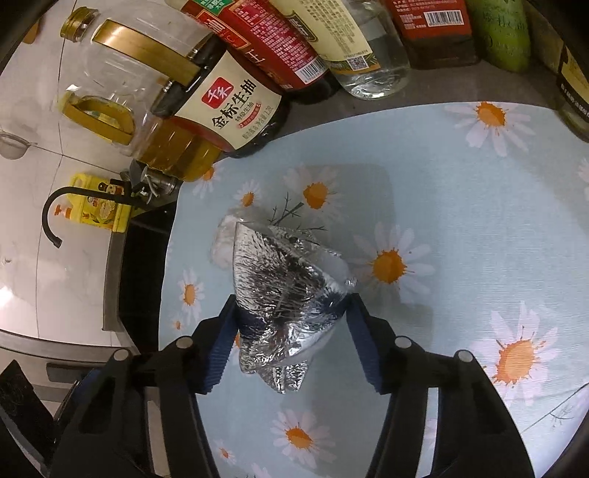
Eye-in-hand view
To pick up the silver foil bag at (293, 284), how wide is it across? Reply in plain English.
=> It's about 53 millimeters across.
